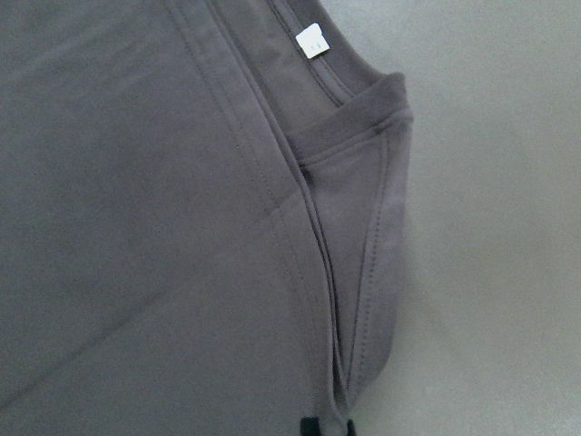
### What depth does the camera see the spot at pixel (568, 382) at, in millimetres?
206 millimetres

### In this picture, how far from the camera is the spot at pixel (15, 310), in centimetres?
23.7 centimetres

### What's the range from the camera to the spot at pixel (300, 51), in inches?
9.2 inches

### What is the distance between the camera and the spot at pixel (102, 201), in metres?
0.246 metres

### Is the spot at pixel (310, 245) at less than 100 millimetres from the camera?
no

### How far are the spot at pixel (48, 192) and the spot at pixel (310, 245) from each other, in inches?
6.3 inches

